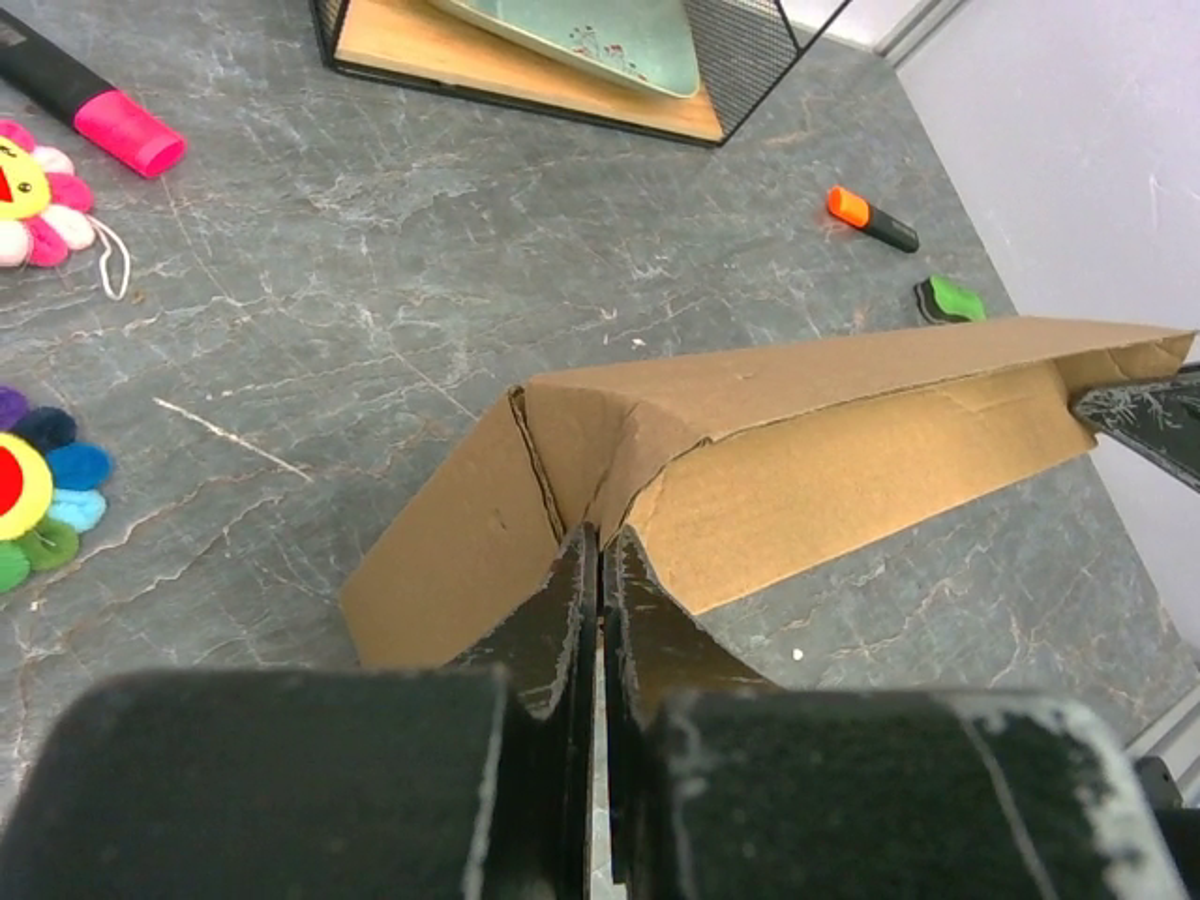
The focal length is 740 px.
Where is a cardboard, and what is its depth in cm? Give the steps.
Position in the image: (756, 464)
Opposite edges: (743, 352), (788, 576)
Span in pixels = sqrt((788 - 743)^2 + (576 - 352)^2) = 228 px
Actual span ≈ 6.1 cm
Distance = focal length * actual span / span in pixels = 740 * 6.1 / 228 = 19.8 cm
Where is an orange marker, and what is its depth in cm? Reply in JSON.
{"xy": [848, 205], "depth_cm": 61.0}
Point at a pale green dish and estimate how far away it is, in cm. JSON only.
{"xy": [630, 42], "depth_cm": 51.5}
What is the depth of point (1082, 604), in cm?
59.1
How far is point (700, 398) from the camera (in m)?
0.146
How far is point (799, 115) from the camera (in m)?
0.658
